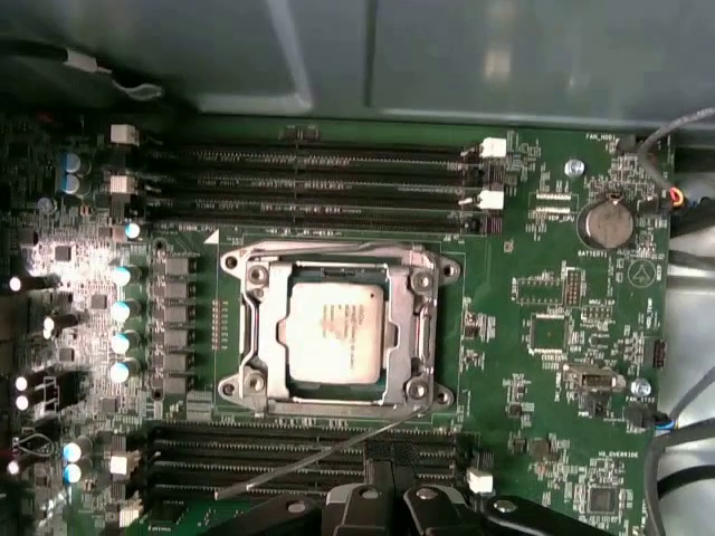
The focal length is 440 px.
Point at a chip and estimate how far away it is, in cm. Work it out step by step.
Position in the image: (333, 326)
Endpoints: (334, 283), (334, 383)
Size in pixels = 383 − 283 = 100 px
Real size ≈ 4.3 cm
Distance from the camera = focal length × real size / size in pixels = 440 × 4.3 / 100 = 18.9 cm
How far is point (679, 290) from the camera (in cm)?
20.6
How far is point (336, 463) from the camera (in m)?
0.190
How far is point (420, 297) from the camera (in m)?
0.188
